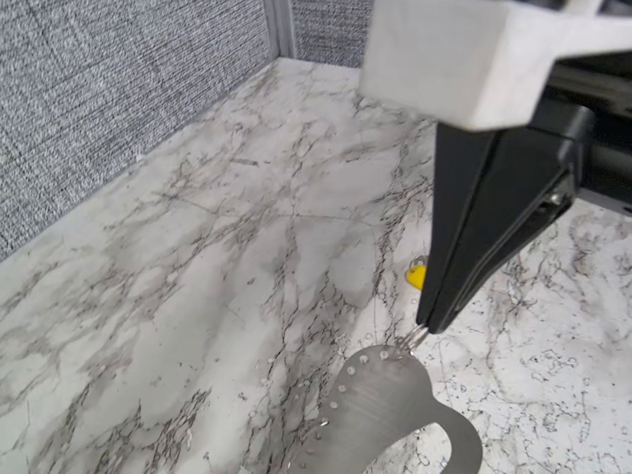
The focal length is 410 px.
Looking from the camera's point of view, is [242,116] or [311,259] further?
[242,116]

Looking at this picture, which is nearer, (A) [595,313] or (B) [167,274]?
(A) [595,313]

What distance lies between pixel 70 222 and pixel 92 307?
15.3 cm

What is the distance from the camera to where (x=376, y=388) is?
0.605ft

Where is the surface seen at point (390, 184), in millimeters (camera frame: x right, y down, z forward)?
(86, -53, 490)

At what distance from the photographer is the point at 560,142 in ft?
0.444

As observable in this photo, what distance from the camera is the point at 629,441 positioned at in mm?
266

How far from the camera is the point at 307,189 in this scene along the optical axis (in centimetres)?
49.7

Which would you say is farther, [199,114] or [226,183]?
[199,114]

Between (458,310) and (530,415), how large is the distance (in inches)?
6.61

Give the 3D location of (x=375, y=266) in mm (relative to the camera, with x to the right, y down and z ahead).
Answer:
(57, 29, 398)

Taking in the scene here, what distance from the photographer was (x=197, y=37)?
0.684m

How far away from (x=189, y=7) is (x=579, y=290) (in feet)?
2.074

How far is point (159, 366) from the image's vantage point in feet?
1.098

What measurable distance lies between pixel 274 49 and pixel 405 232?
0.557 meters

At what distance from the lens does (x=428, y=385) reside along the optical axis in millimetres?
187

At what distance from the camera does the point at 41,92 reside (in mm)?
504

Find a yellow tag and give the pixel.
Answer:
(416, 277)
